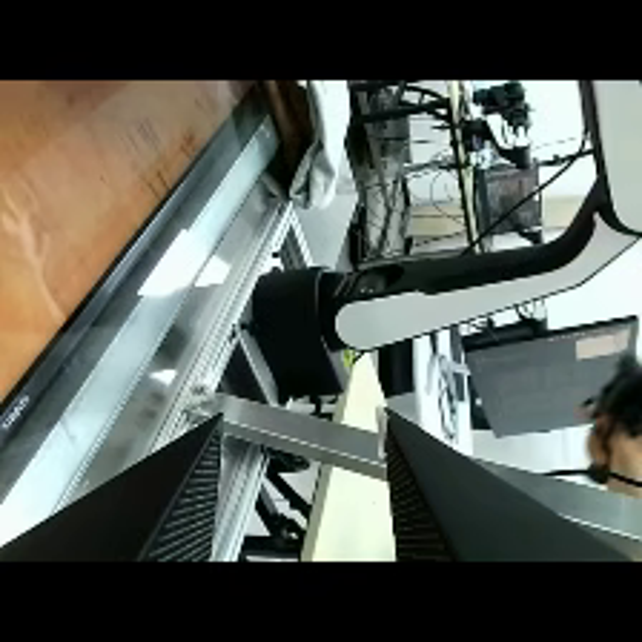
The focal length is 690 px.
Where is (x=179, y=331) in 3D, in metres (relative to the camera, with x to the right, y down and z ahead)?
(-0.105, -0.001, 0.603)

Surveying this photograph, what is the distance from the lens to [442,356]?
68.16 inches

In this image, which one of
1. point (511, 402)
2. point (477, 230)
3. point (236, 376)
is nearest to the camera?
point (236, 376)

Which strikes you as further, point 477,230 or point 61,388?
point 477,230

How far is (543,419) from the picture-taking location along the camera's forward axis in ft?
6.033

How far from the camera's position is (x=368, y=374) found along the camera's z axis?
40.98 inches

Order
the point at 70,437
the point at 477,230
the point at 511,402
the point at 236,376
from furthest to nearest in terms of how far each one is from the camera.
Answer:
the point at 477,230, the point at 511,402, the point at 236,376, the point at 70,437

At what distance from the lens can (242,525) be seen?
0.649 metres

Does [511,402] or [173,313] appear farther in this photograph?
[511,402]

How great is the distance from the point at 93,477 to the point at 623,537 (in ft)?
1.103

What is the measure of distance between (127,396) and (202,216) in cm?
21.5

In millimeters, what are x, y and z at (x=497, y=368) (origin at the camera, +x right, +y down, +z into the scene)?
(460, 85, 1598)

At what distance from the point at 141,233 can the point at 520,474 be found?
0.360 m

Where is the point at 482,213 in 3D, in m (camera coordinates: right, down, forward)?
(0.766, -0.494, 2.869)

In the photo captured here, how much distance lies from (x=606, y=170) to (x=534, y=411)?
1427 mm

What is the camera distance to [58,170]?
0.497 meters

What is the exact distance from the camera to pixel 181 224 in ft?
2.085

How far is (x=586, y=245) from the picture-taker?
53.9 centimetres

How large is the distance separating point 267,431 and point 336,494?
1.149 ft

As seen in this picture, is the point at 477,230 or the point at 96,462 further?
the point at 477,230

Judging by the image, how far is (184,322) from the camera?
615 millimetres

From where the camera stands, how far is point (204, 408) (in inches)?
22.10

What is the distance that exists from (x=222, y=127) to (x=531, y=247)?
352mm
